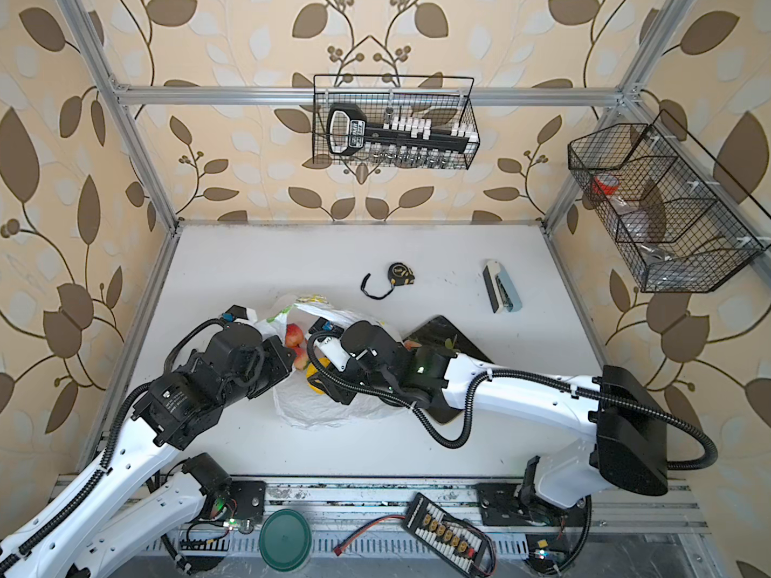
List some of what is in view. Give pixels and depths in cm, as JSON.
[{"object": "grey blue stapler", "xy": [498, 285], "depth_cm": 104.2}]
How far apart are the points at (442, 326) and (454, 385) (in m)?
0.474
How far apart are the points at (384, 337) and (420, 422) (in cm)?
12.6
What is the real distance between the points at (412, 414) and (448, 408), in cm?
5.3
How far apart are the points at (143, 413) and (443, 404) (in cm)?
39.0
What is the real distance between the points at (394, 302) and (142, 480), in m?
0.736
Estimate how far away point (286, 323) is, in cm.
66.4
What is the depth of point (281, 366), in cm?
61.8
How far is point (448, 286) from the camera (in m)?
1.085
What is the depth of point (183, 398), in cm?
48.7
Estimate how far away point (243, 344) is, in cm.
52.0
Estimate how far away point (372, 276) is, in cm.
110.3
